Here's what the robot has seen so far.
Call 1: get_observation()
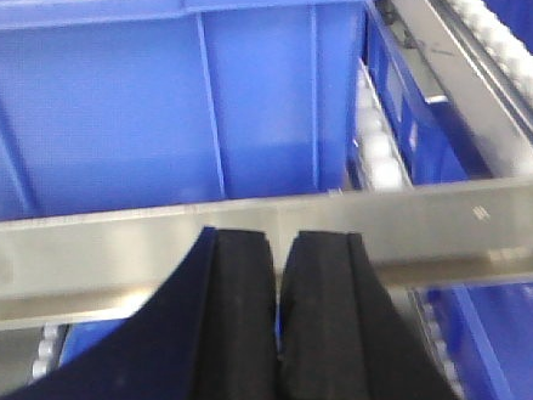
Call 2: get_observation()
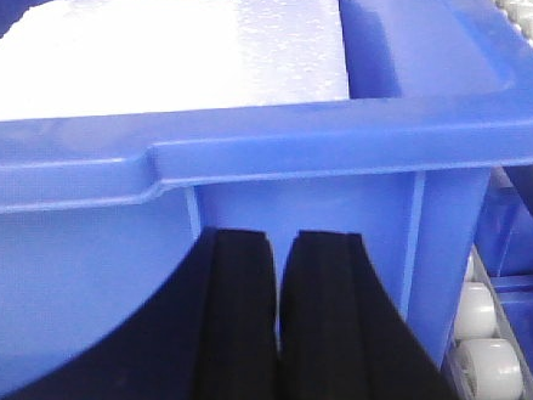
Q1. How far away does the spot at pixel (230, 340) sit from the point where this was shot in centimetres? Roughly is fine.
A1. The camera sees the spot at pixel (230, 340) at a depth of 9 cm.

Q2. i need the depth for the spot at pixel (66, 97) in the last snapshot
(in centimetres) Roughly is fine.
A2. The spot at pixel (66, 97) in the last snapshot lies at roughly 36 cm from the camera.

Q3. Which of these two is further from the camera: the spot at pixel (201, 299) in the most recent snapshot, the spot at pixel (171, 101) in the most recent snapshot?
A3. For the spot at pixel (201, 299) in the most recent snapshot versus the spot at pixel (171, 101) in the most recent snapshot, the deeper object is the spot at pixel (171, 101) in the most recent snapshot.

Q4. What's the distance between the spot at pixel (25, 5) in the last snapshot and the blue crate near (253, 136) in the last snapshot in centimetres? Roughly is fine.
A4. Measured point to point, the spot at pixel (25, 5) in the last snapshot and the blue crate near (253, 136) in the last snapshot are 53 cm apart.

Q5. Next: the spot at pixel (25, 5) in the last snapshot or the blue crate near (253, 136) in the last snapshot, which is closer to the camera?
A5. Looking at the spot at pixel (25, 5) in the last snapshot and the blue crate near (253, 136) in the last snapshot, what sits nearer the lens is the blue crate near (253, 136) in the last snapshot.

